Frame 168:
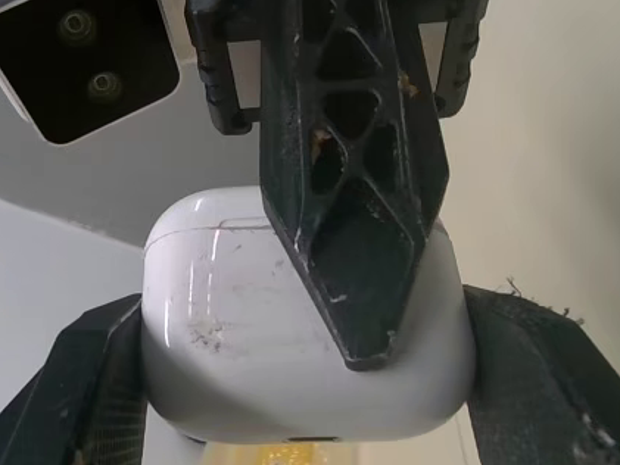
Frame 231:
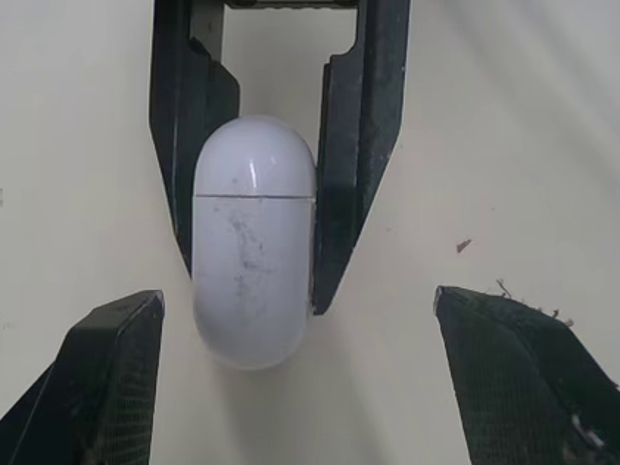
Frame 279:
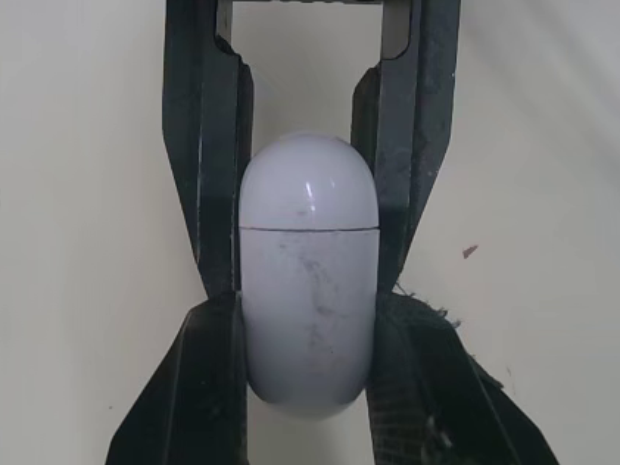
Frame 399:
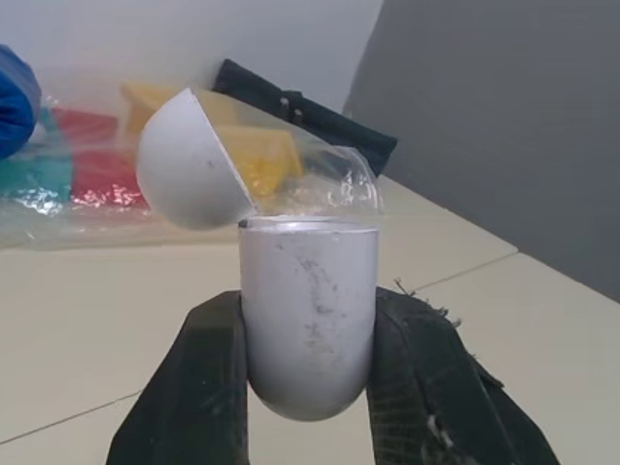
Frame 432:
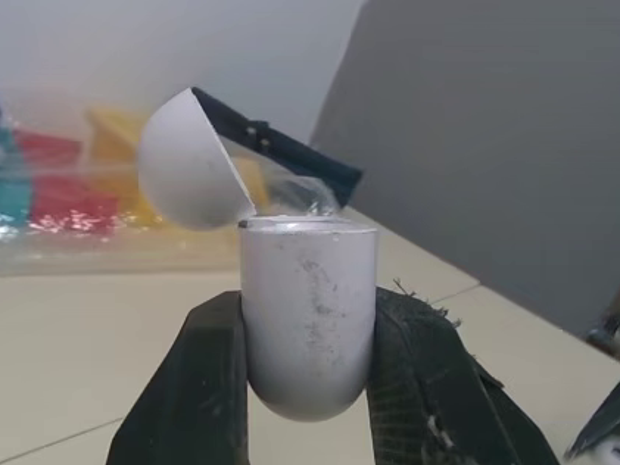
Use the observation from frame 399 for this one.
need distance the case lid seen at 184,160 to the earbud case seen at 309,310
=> 3.2 cm.
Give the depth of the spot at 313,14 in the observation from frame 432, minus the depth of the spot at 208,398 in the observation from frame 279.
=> 84.4 cm.
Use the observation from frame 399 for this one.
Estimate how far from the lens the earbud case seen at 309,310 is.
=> 8.0 cm.
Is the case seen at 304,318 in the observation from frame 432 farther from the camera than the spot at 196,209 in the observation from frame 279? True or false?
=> False.
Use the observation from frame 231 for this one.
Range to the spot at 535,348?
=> 7.4 cm.
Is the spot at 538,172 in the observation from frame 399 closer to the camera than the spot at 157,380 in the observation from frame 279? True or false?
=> False.
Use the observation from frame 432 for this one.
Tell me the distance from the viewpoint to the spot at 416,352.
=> 7.6 cm.
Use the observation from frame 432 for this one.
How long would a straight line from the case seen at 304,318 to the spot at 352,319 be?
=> 0.7 cm.
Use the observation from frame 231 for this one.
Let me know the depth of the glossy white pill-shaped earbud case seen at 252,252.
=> 9.7 cm.
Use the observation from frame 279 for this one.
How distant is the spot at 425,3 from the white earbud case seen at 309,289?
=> 5.7 cm.
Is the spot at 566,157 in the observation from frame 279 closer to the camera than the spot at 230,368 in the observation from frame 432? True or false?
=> False.
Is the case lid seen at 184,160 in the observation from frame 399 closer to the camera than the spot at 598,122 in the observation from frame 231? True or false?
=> True.
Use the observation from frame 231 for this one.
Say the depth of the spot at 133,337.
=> 7.7 cm.
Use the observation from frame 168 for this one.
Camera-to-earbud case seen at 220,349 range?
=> 8.3 cm.
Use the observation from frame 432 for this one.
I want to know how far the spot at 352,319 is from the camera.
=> 8.2 cm.
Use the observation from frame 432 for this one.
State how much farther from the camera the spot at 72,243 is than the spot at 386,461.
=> 35.5 cm.
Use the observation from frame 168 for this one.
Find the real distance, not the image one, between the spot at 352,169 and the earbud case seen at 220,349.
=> 3.2 cm.
